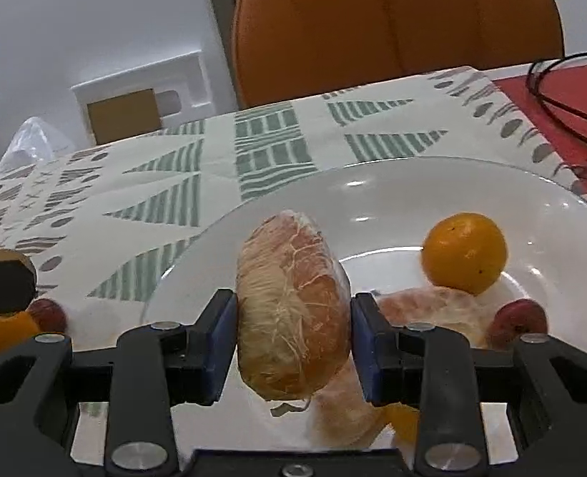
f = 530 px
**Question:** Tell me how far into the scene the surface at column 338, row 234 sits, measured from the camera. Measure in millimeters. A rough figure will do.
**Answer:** 284

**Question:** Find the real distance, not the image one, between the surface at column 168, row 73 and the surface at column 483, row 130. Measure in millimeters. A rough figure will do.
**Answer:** 1466

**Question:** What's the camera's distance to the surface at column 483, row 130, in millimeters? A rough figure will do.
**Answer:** 359

